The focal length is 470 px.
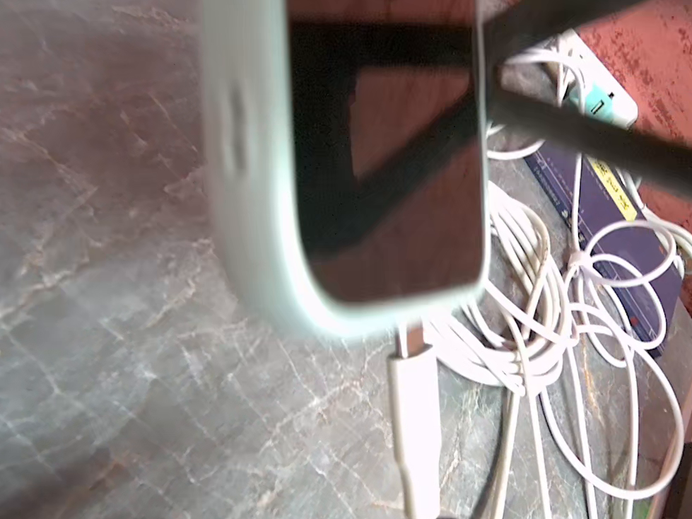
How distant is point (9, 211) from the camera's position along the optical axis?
0.16 meters

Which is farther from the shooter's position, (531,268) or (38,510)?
(531,268)

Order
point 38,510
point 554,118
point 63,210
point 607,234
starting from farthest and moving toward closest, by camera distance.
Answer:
point 607,234 → point 63,210 → point 38,510 → point 554,118

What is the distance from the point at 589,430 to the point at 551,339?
74mm

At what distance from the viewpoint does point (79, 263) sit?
0.519 feet

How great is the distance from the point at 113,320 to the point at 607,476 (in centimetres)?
25.7

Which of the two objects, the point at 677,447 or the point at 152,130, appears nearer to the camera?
the point at 152,130

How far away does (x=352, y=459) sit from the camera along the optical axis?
17.4cm

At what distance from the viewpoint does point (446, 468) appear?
197mm

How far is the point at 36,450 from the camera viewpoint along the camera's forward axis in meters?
0.14

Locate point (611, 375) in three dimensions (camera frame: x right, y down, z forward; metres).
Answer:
(0.181, 0.073, 0.295)

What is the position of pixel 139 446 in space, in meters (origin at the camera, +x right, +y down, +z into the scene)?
(-0.057, 0.050, 0.146)

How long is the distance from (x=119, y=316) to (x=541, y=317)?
0.20 m

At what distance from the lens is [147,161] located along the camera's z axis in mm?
183

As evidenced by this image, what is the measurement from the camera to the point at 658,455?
0.29 m

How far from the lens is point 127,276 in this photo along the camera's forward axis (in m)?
0.16

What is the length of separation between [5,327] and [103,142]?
0.07m

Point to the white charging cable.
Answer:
[413, 411]
